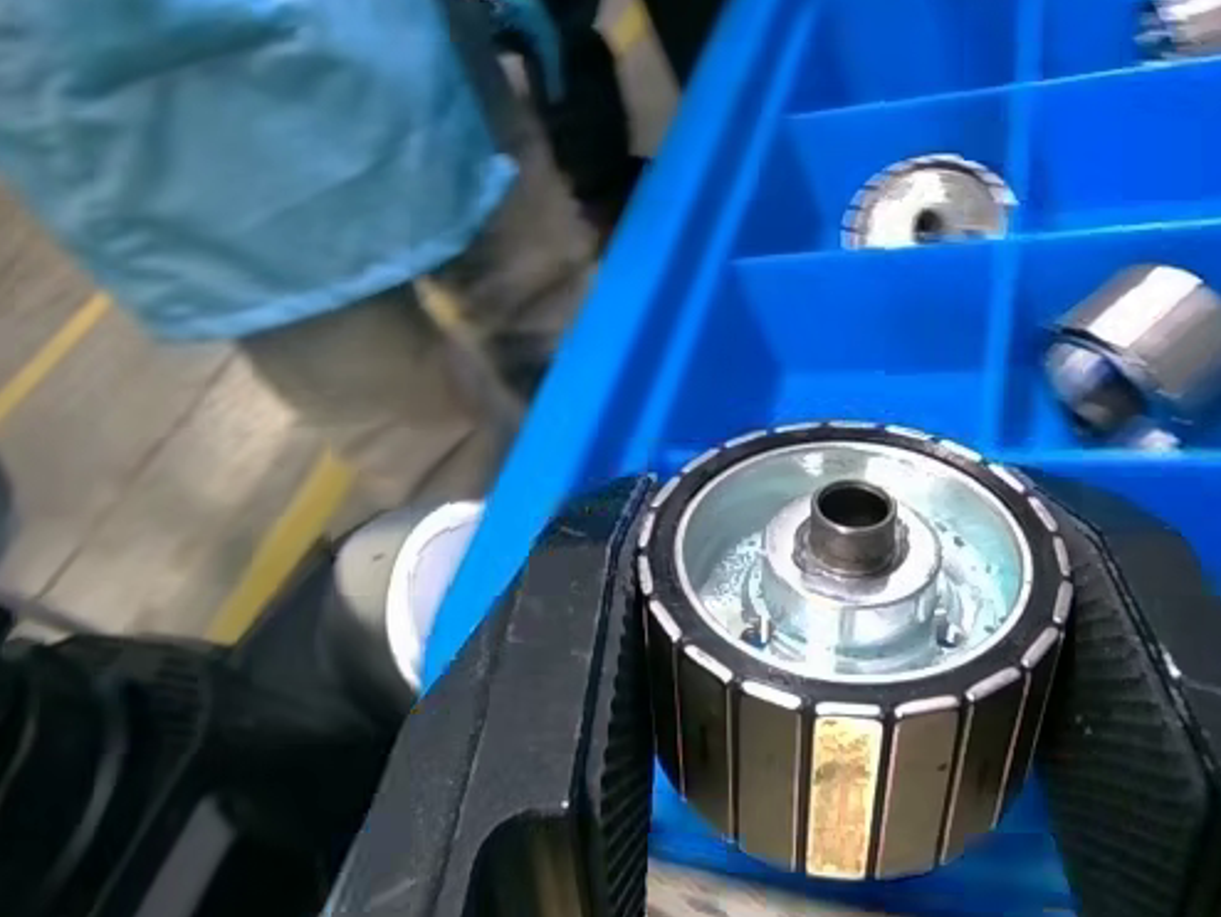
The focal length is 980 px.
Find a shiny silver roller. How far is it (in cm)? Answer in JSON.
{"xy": [856, 584], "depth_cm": 7.5}
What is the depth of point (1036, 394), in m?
0.17
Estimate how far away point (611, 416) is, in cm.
15.7
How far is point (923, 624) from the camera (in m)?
0.07
